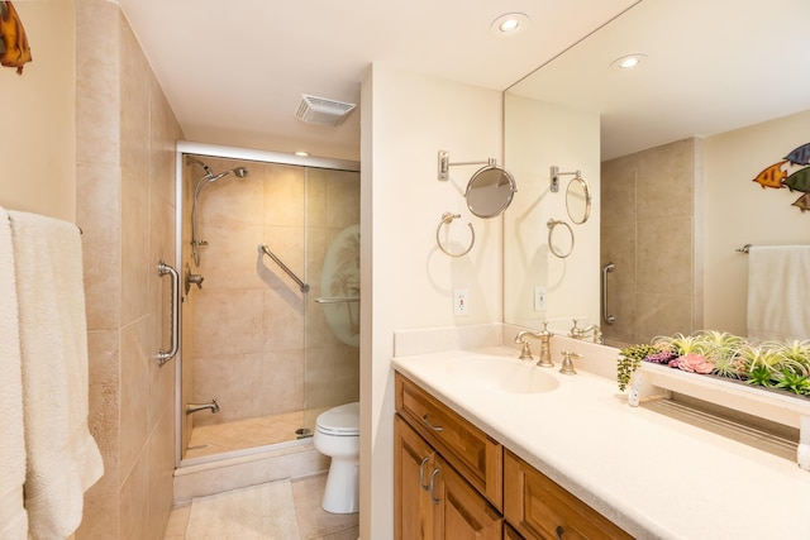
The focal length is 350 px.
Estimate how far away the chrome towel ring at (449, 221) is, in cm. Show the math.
Edge pixels: (455, 213), (455, 257)
True size ≈ 19.9 cm
Size in the image = 257 − 213 = 44 px
Depth = focal length × true size / size in the image = 350 × 19.9 / 44 = 158.3 cm
